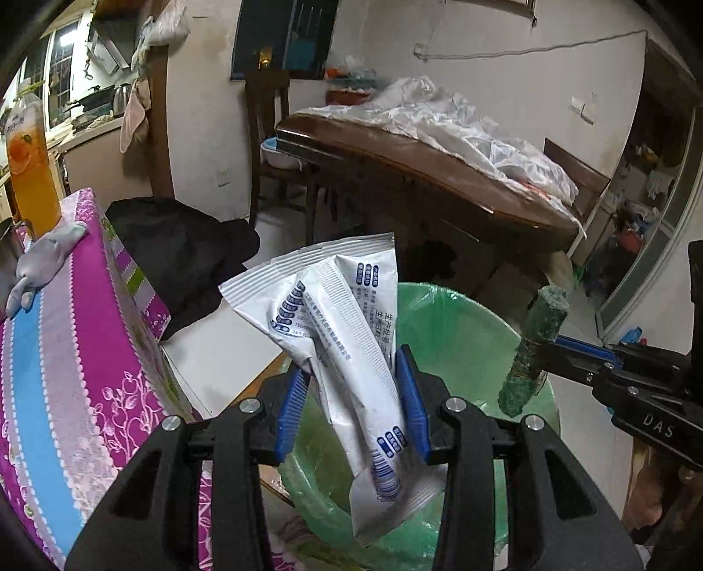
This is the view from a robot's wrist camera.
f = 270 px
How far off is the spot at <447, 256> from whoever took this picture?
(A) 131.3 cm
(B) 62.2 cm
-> A
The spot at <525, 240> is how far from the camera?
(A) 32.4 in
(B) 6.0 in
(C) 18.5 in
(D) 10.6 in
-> C
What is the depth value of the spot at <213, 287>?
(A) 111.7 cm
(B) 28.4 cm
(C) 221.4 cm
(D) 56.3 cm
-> A
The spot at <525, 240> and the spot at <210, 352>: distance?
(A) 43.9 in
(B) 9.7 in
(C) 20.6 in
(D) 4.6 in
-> A
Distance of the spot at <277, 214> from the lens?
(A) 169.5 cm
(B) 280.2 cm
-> A
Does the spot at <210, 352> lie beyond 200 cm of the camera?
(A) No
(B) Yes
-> A
